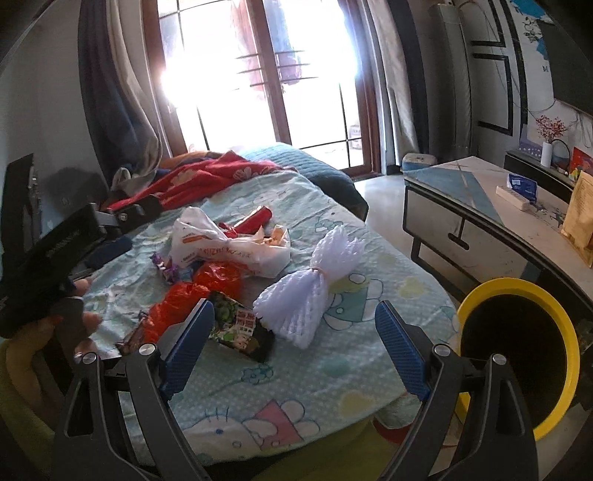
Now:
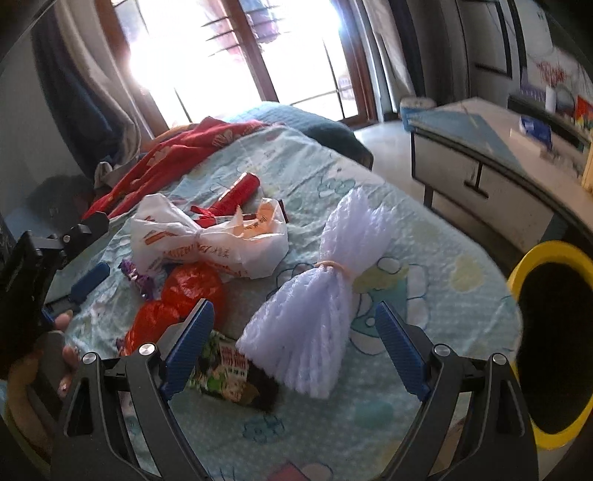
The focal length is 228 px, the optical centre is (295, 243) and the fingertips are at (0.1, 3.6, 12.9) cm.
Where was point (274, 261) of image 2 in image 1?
[279, 266]
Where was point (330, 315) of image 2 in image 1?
[312, 297]
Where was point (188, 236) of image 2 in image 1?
[221, 241]
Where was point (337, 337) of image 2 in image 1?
[316, 311]
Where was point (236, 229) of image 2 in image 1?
[257, 241]
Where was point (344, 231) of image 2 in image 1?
[327, 250]
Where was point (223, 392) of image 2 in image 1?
[234, 342]
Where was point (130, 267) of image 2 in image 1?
[159, 259]
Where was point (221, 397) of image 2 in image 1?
[231, 346]
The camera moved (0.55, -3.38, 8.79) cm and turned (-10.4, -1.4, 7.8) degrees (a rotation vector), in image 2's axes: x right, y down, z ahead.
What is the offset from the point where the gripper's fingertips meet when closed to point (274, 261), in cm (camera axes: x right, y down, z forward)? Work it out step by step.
Match in image 1: (279, 266)
Lens distortion: small
Without the rotation = (279, 266) rotated by (10.4, 1.4, -7.8) degrees = (285, 226)
Parallax in y = 226 − 261 = -35 px
Pixels from centre = 226 − 243 = -17 px
Depth = (focal length × move down − pixels from centre × move ahead) ÷ parallax = (228 × (-3.38) − (-17) × 8.79) ÷ (-35) = (-770.64 − (-149.43)) ÷ (-35) = -621.21 ÷ (-35) = 17.7 cm
Right of the camera = (x − centre x) × depth ÷ focal length = (274 − 295) × 17.7 ÷ 228 = -1.6 cm
Down from the camera = (y − centre y) × depth ÷ focal length = (261 − 243) × 17.7 ÷ 228 = 1.4 cm
Offset = (right, down, depth) − fingertips = (-1.6, 1.4, 17.7) − (0.1, 3.6, 12.9) = (-1.7, -2.2, 4.8) cm
Between the fingers? no
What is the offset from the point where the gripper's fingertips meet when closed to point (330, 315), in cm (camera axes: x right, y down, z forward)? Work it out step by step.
Match in image 1: (312, 297)
Lens distortion: small
Without the rotation = (312, 297) rotated by (10.4, 1.4, -7.8) degrees = (321, 252)
Parallax in y = 252 − 315 = -63 px
Pixels from centre = 252 − 243 = 9 px
Depth = (focal length × move down − pixels from centre × move ahead) ÷ parallax = (228 × (-3.38) − 9 × 8.79) ÷ (-63) = (-770.64 − 79.11) ÷ (-63) = -849.75 ÷ (-63) = 13.5 cm
Right of the camera ≈ 2.2 cm
Down from the camera ≈ 4.5 cm
Offset = (right, down, depth) − fingertips = (2.2, 4.5, 13.5) − (0.1, 3.6, 12.9) = (2.1, 0.9, 0.6) cm
Between the fingers? maybe
